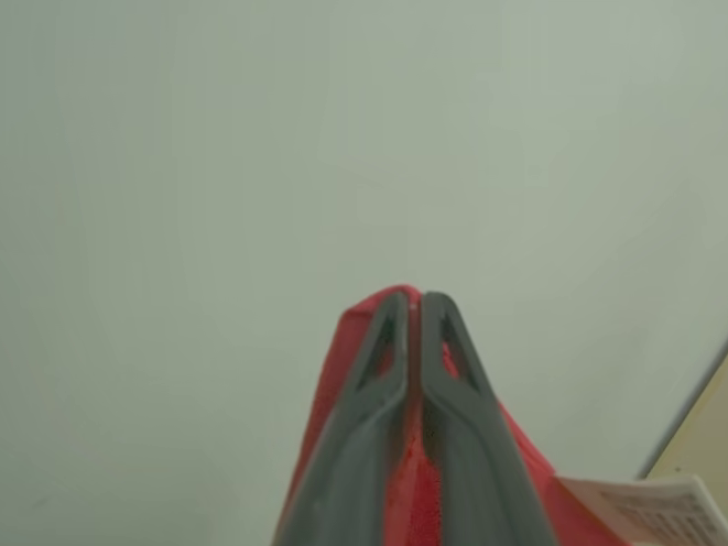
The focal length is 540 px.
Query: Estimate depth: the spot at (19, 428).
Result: approximately 39.6 cm
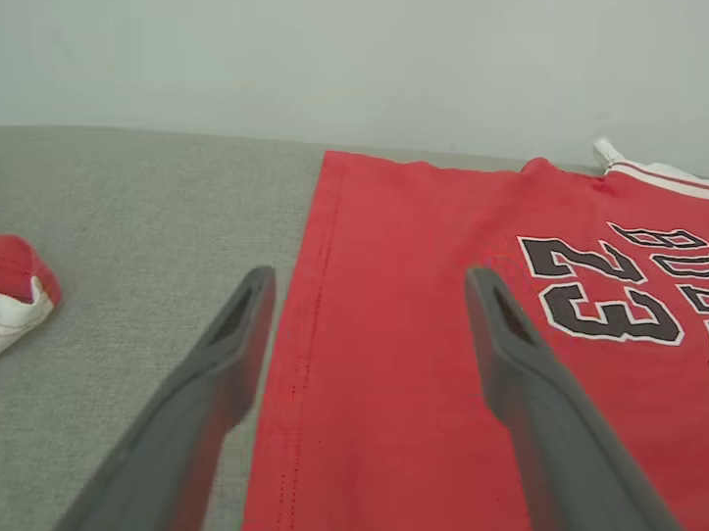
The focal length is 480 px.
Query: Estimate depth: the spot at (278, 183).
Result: approximately 34.3 cm
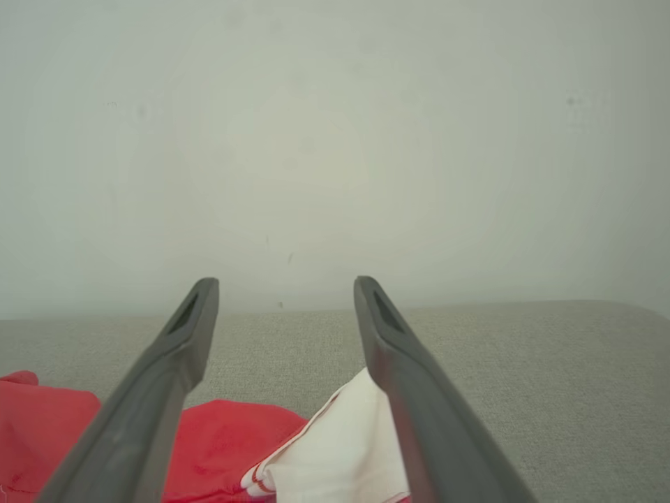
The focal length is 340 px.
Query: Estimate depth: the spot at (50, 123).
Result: approximately 44.6 cm
